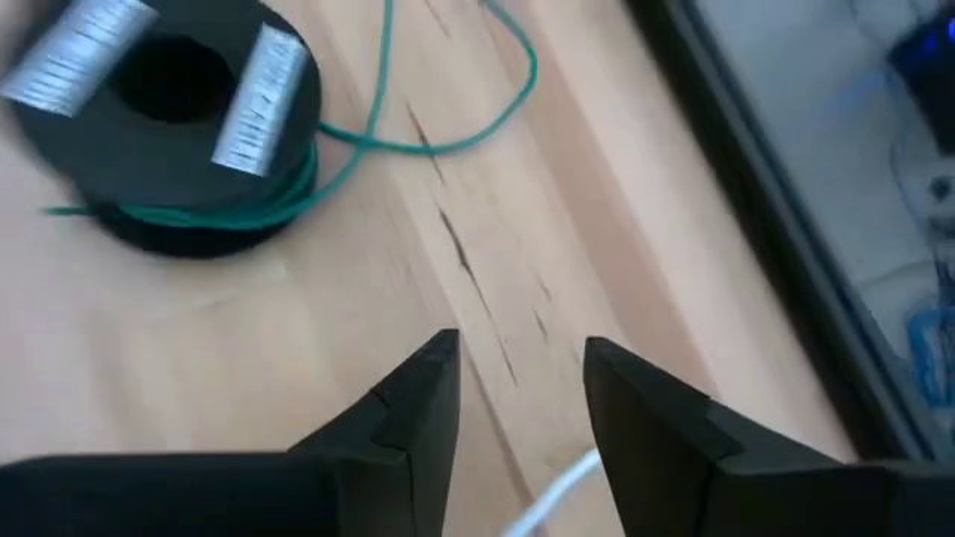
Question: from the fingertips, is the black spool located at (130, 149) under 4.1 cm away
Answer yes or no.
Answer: no

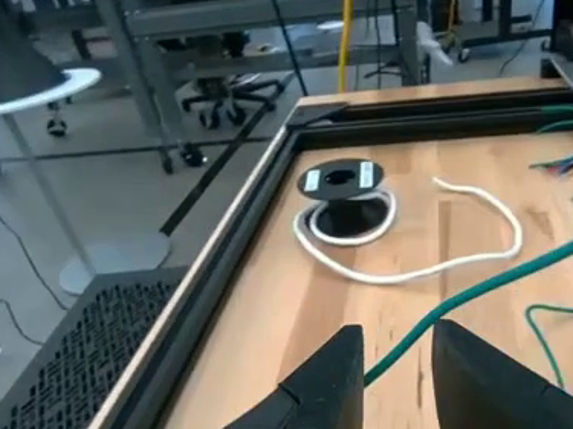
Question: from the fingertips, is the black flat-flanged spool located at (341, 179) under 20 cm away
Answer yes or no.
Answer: no

